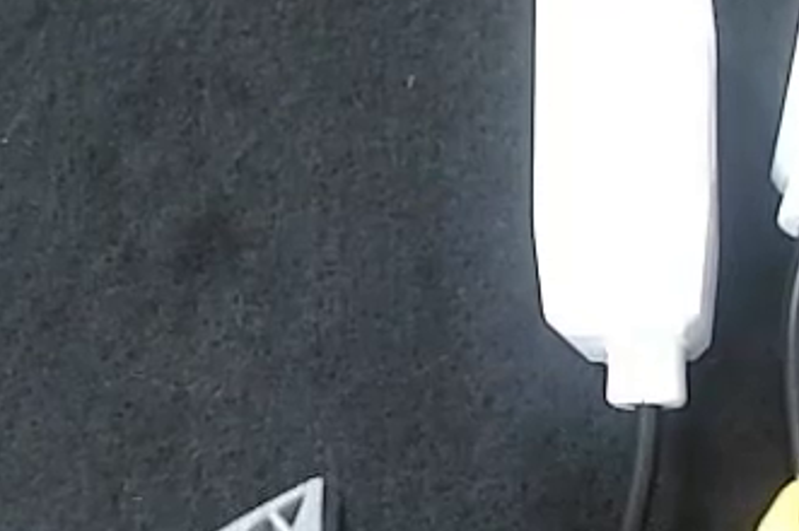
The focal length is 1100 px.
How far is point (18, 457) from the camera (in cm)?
18.4
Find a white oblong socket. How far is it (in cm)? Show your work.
Position in the image: (626, 160)
Opposite edges: (534, 175), (715, 172)
Size in pixels = sqrt((715 - 534)**2 + (175 - 172)**2) = 181 px
True size ~ 2.2 cm
Distance = focal length * true size / size in pixels = 1100 * 2.2 / 181 = 13.4 cm
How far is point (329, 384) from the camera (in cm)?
16.9
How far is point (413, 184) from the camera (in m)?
0.174
